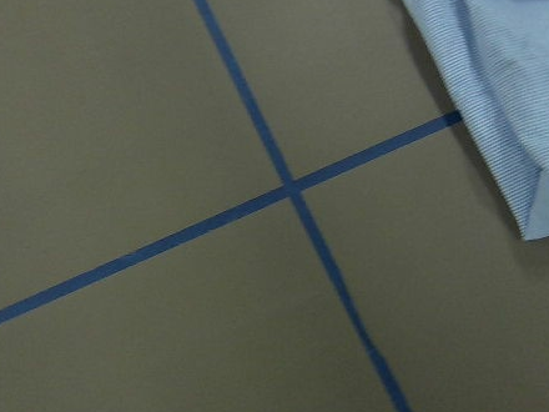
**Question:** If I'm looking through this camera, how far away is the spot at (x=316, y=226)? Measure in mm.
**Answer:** 434 mm.

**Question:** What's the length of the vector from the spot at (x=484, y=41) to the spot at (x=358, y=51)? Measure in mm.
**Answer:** 94 mm.

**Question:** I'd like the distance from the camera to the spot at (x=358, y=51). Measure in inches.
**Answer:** 18.5 in.

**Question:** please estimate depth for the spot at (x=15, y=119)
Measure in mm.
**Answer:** 450 mm.

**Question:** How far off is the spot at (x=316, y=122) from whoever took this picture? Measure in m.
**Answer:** 0.454 m.

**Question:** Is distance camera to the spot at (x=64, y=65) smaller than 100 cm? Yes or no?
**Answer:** Yes.

